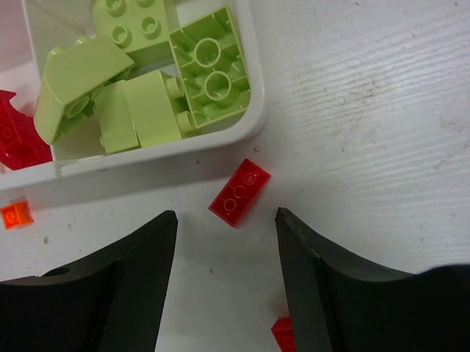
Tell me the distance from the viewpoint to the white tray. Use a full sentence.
The distance from the camera to the white tray comes out to 14.9cm.
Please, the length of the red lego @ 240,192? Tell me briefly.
Tip to tip, the red lego @ 240,192 measures about 3.1cm.
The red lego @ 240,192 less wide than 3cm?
Yes.
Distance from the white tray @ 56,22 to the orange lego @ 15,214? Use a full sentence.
The straight-line distance between the orange lego @ 15,214 and the white tray @ 56,22 is 13.0cm.
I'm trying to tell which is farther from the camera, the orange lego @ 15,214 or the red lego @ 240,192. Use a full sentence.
For the orange lego @ 15,214 versus the red lego @ 240,192, the deeper object is the orange lego.
